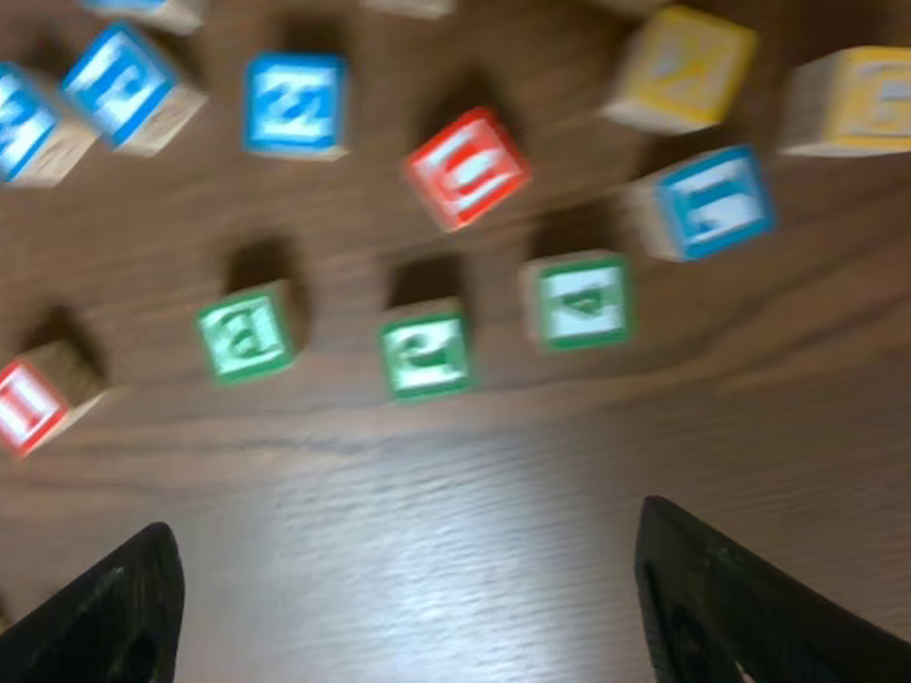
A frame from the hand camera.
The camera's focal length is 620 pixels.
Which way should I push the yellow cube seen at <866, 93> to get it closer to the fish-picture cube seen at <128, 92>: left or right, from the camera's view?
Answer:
left
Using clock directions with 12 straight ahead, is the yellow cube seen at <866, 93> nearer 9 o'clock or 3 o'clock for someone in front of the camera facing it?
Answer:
9 o'clock
